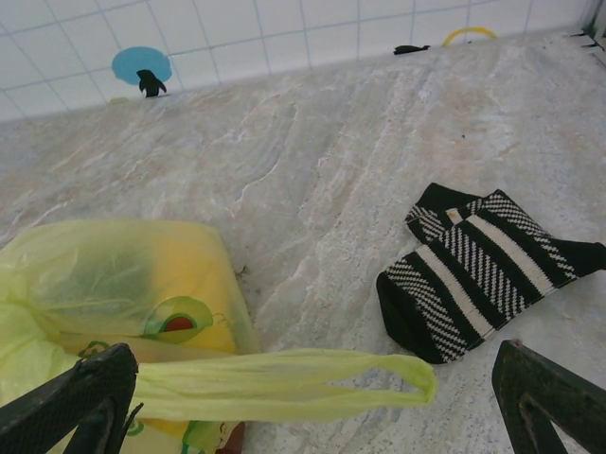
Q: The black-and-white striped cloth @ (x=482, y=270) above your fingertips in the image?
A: yes
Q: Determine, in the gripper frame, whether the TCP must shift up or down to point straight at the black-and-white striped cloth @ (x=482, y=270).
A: down
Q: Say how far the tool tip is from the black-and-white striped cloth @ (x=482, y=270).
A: 20.5cm
